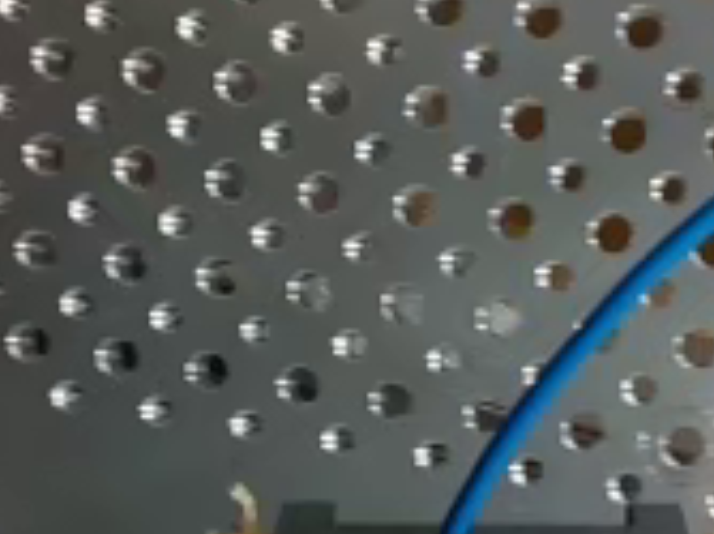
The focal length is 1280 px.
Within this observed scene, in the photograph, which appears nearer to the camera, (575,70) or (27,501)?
(575,70)

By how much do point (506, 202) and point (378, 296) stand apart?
32mm

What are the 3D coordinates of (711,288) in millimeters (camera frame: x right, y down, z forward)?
(70, 4, 249)

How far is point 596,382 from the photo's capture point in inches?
9.99

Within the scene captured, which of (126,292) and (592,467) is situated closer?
(592,467)

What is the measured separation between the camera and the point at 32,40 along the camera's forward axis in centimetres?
28.3

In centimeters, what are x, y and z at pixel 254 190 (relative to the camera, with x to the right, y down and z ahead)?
(-2.1, -1.6, 27.2)

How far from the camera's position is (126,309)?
0.28 metres

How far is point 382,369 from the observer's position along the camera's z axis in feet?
0.87

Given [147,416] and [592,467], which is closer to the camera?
[592,467]

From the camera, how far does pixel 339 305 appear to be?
0.876ft

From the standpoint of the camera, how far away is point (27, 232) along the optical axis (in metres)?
0.28

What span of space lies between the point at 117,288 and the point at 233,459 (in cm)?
4.4

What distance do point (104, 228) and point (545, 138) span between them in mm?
95

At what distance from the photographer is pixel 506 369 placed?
258 millimetres

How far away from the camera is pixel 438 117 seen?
0.27m

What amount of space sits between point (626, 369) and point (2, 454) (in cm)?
13.6

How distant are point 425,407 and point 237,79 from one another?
7.9 cm

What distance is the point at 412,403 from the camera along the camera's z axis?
0.863 feet

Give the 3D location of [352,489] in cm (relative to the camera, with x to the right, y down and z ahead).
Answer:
(-0.1, 4.6, 26.5)

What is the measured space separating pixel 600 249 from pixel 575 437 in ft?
0.13
